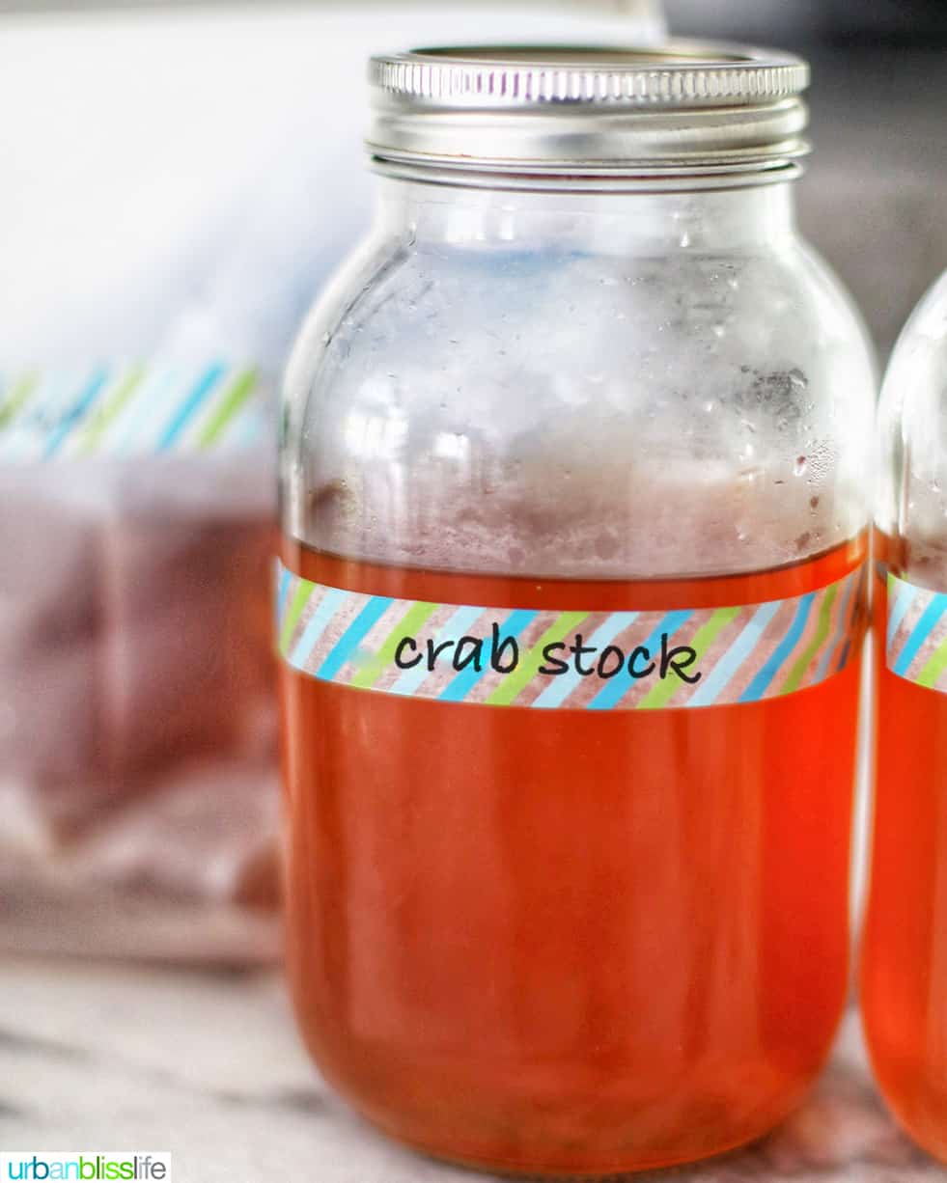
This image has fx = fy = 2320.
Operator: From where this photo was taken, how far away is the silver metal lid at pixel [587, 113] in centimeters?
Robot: About 46.1cm
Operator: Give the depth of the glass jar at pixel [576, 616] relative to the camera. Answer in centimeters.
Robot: About 47.0cm
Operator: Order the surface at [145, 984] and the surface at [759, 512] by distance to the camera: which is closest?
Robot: The surface at [759, 512]
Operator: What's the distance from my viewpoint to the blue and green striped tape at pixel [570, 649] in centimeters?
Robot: About 47.1cm
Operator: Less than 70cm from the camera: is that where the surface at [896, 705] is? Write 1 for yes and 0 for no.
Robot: 1
